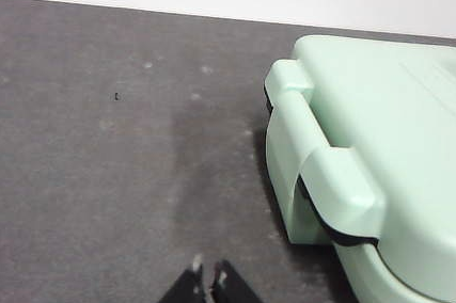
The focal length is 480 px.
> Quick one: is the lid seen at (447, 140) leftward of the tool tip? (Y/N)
N
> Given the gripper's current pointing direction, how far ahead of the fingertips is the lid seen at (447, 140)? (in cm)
14.8 centimetres
